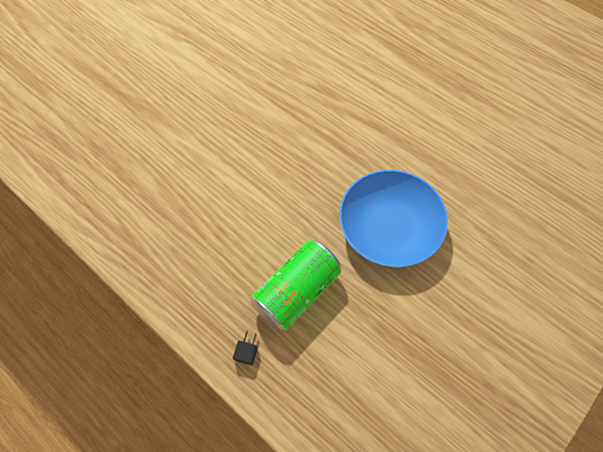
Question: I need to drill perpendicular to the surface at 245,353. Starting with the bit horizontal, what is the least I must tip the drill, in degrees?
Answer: 89 deg

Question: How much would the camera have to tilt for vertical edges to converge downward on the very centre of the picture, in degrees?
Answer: 25 deg

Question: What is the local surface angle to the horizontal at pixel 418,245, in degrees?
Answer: 37 deg

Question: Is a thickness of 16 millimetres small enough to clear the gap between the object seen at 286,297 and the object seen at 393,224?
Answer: yes

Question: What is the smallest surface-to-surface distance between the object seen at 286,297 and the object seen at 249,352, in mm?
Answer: 22 millimetres

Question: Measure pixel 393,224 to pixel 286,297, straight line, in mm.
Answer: 215 millimetres

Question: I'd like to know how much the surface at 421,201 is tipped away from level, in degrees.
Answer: 44 deg

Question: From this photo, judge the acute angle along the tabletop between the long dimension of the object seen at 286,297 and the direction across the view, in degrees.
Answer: 47 deg

